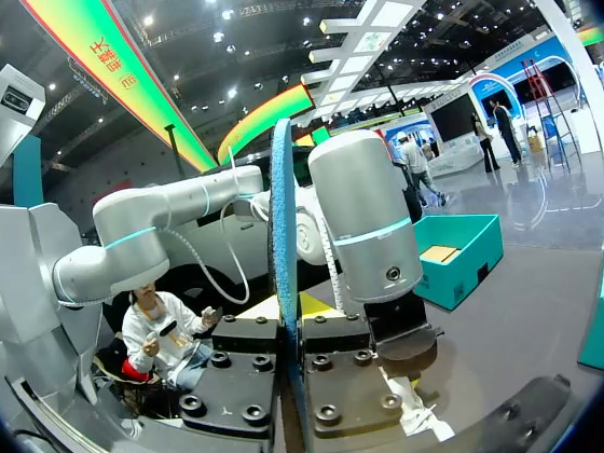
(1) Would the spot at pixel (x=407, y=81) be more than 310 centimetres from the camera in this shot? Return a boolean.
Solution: True
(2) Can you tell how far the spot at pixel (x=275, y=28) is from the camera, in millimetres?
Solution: 4122 millimetres.
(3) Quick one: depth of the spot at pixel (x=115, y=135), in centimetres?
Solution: 456.8 centimetres.
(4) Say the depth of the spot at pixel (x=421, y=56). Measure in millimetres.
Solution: 6071 millimetres.
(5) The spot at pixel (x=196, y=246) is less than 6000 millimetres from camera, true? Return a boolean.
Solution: True
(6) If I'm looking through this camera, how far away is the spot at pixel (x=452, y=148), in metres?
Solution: 5.431 metres.
